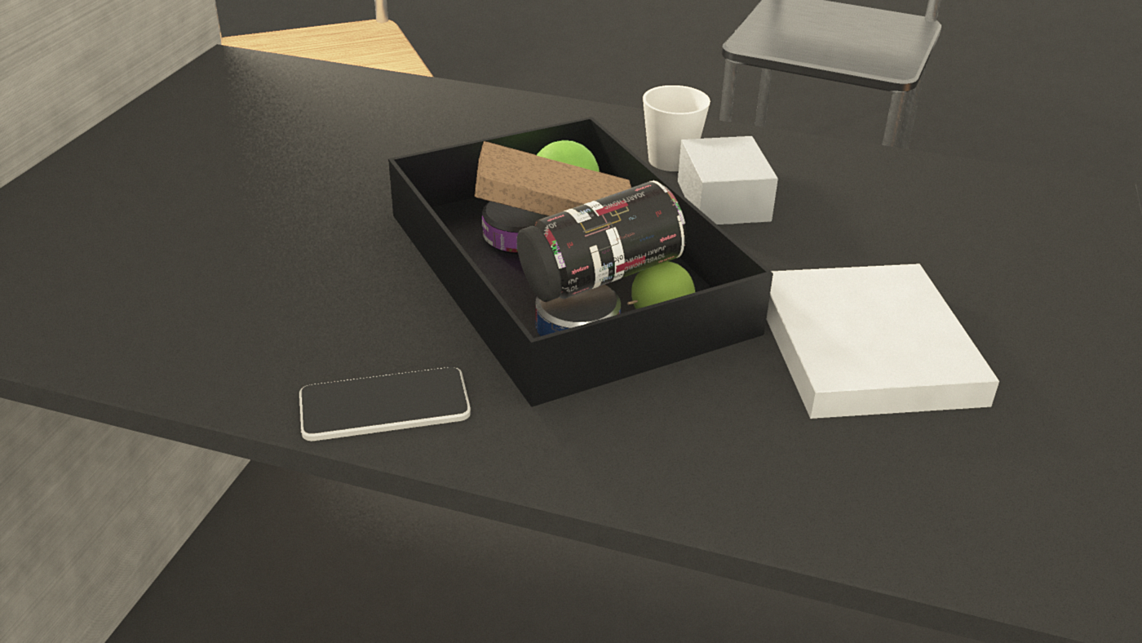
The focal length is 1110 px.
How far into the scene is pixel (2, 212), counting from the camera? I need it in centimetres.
128.3 cm.
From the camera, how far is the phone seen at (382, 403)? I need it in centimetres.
101.0 cm.
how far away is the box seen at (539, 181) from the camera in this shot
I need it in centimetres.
114.8 cm.
